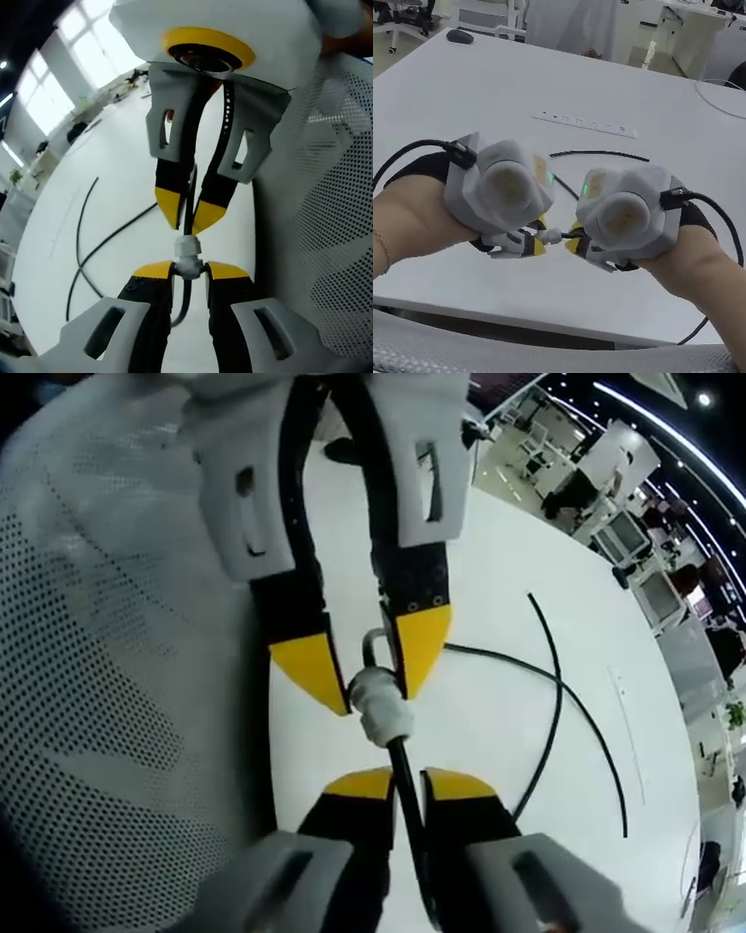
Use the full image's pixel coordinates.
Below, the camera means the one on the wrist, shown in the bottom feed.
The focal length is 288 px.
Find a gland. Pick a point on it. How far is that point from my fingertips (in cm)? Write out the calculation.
Where the fingertips would meet: pixel (425, 774), depth ≈ 12.5 cm
Gland: pixel (375, 697), depth ≈ 10.4 cm
Ahead = object depth - fingertip depth = 10.4 - 12.5 = -2.1 cm
Right of the fingertips ≈ -1.9 cm
Down from the fingertips ≈ -4.2 cm
Straight-line distance = √(ahead² + right² + down²) = √((-2.1)² + (-1.9)² + (-4.2)²) = 5.1 cm
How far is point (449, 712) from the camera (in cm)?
27.0
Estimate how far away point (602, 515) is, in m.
2.607
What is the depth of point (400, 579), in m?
0.089
